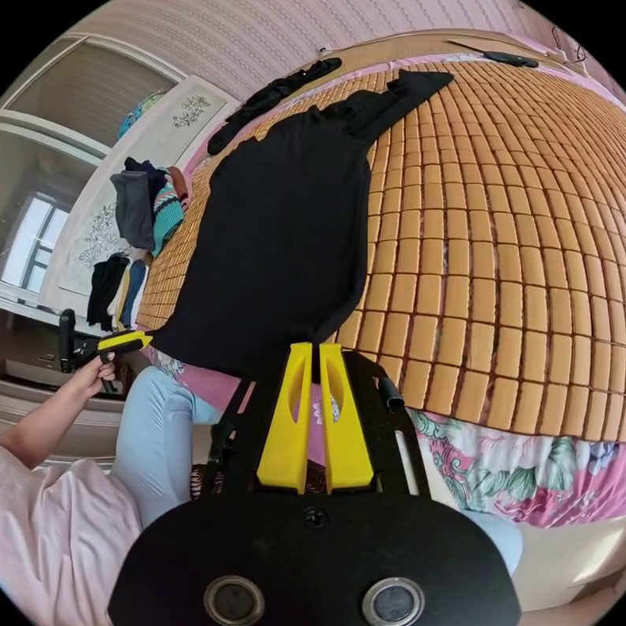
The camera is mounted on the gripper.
> Depth order question: does pixel 374,400 come after pixel 127,302 going away from the camera?
no
> Camera distance of pixel 211,414 in cm?
approximately 57.6 cm
> Tell me: pixel 158,417 or pixel 480,193, which is nearer the camera?
pixel 480,193
> Pixel 127,302 from pixel 211,414, distance in cm?
approximately 61.7 cm
> What distance is pixel 411,288 from the camera at in cm?
approximately 20.1 cm
> Please report the distance between the lens and pixel 167,200. Give it in cm.
approximately 66.5 cm
